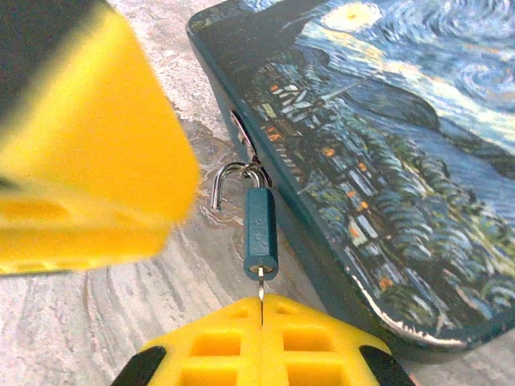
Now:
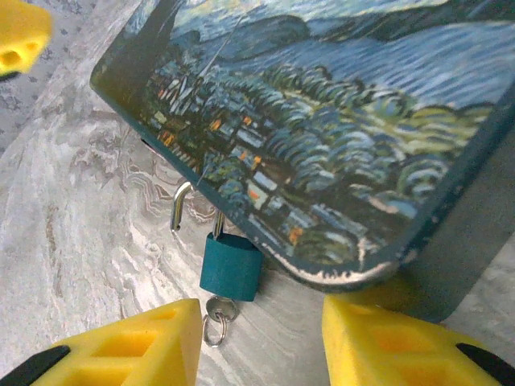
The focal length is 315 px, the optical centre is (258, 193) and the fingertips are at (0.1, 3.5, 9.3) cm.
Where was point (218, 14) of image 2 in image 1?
[353, 53]
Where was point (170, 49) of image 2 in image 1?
[294, 53]
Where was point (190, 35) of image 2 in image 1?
[318, 53]
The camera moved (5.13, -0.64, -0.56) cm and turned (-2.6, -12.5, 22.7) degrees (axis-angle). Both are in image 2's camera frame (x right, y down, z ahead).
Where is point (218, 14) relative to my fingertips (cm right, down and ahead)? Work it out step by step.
In image 1: (353, 53)
Lens distortion: small
With the camera's turn undone = (353, 53) rotated by (2.6, 12.5, -22.7) degrees = (362, -18)
Disparity in x = 362 - 218 = 144 px
Pixels from centre = 362 - 258 = 104 px
Depth = (focal length * move right - pixels from centre * move ahead) / disparity = (315 * 5.13 - 104 * (-0.56)) / 144 = (1615.95 - (-58.24)) / 144 = 1674.19 / 144 = 11.6 cm
Right of the camera = (x - centre x) * depth / focal length = (218 - 258) * 11.6 / 315 = -1.5 cm
Down from the camera = (y - centre y) * depth / focal length = (14 - 193) * 11.6 / 315 = -6.6 cm
From the fingertips = (right, down, depth) - fingertips = (-1.5, -6.6, 11.6) - (0.1, 3.5, 9.3) = (-1.6, -10.1, 2.3) cm
Would closing now pinch that exact spot? no
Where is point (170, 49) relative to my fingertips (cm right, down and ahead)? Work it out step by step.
In image 1: (294, 53)
Lens distortion: small
With the camera's turn undone = (294, 53) rotated by (2.6, 12.5, -22.7) degrees = (302, 14)
Disparity in x = 302 - 170 = 132 px
Pixels from centre = 302 - 258 = 44 px
Depth = (focal length * move right - pixels from centre * move ahead) / disparity = (315 * 5.13 - 44 * (-0.56)) / 132 = (1615.95 - (-24.64)) / 132 = 1640.59 / 132 = 12.4 cm
Right of the camera = (x - centre x) * depth / focal length = (170 - 258) * 12.4 / 315 = -3.5 cm
Down from the camera = (y - centre y) * depth / focal length = (49 - 193) * 12.4 / 315 = -5.7 cm
From the fingertips = (right, down, depth) - fingertips = (-3.5, -5.7, 12.4) - (0.1, 3.5, 9.3) = (-3.6, -9.2, 3.1) cm
Would closing now pinch that exact spot? no
